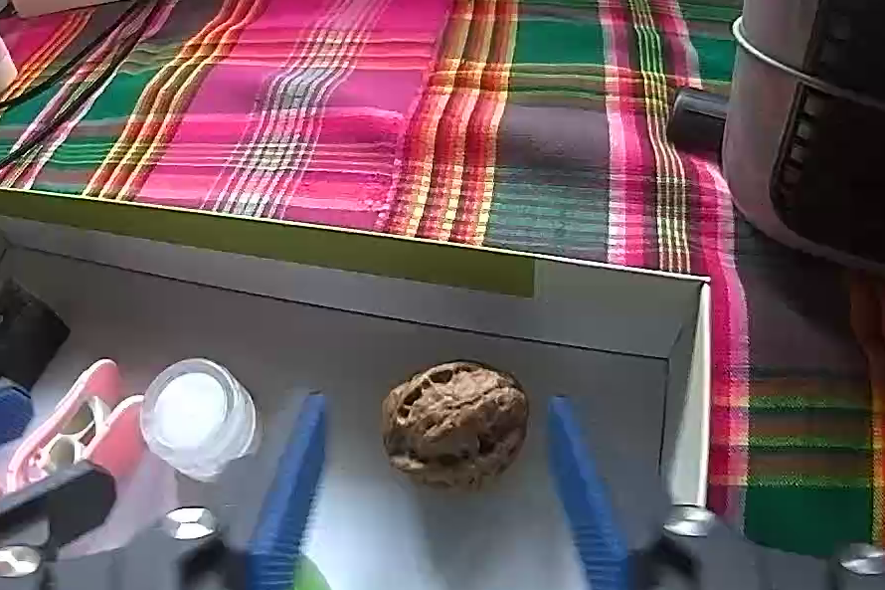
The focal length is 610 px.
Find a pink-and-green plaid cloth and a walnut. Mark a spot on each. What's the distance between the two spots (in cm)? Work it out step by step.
Pink-and-green plaid cloth: pixel (336, 81), depth ≈ 23.3 cm
Walnut: pixel (454, 423), depth ≈ 11.6 cm
Offset across the image ≈ 10.9 cm
Depth offset = 23.3 − 11.6 = 11.7 cm
Straight-line distance = √(offset across the image² + depth offset²) = √(10.9² + 11.7²) = 16.0 cm
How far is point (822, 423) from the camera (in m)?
0.129
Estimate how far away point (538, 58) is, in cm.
23.3
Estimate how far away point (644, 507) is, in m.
0.081
